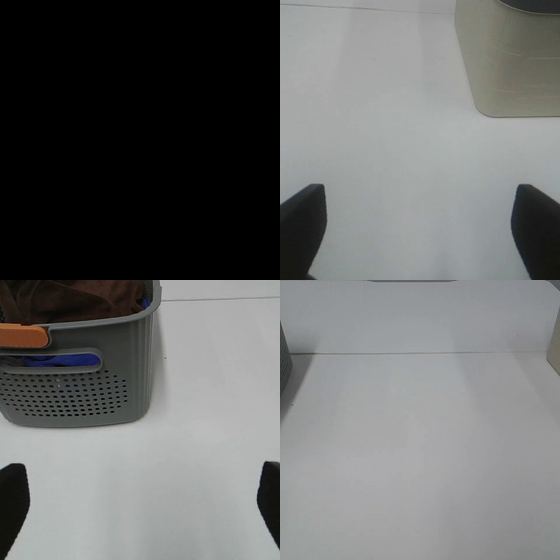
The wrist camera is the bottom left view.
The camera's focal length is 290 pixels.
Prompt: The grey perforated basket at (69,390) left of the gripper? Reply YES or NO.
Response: YES.

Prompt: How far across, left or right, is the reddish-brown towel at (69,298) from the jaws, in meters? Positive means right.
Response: -0.112

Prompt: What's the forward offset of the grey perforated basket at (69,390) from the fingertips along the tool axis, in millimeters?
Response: 264

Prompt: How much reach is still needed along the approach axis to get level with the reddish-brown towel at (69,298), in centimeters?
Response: 38.4

